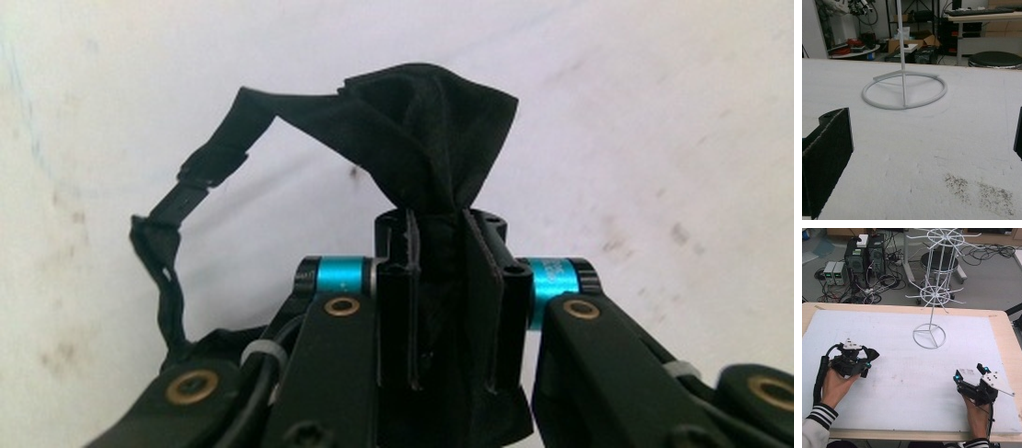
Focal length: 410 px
Judging by eye, the point at column 21, row 39 is 0.204 metres from the camera.
The camera sees the point at column 50, row 322 at a depth of 0.148 metres.
Measured in 3D, the distance from the point at column 531, row 312 to the point at column 716, row 201 is 0.166 metres.
The camera depth at the point at column 755, row 305 is 0.167 metres.
The point at column 531, row 312 has a depth from the camera of 0.079 metres.
Seen from the camera, the point at column 716, row 201 lies at a depth of 0.187 metres.
